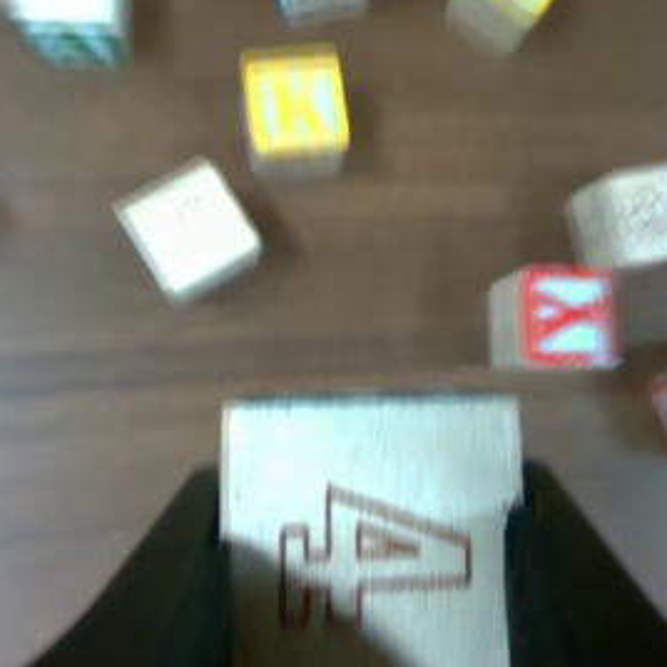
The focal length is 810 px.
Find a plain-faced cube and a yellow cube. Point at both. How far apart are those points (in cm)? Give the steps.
Plain-faced cube: pixel (187, 227), depth ~ 24.2 cm
Yellow cube: pixel (294, 110), depth ~ 25.6 cm
Gap across the image ~ 4.8 cm
Depth gap = 25.6 - 24.2 = 1.4 cm
Distance = sqrt(gap across the image**2 + depth gap**2) = sqrt(4.8**2 + 1.4**2) = 5.0 cm
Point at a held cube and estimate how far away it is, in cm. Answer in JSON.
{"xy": [374, 484], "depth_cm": 7.9}
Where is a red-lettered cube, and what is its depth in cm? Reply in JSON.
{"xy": [553, 319], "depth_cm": 25.5}
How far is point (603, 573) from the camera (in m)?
0.07
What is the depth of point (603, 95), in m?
0.31
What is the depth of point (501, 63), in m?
0.31
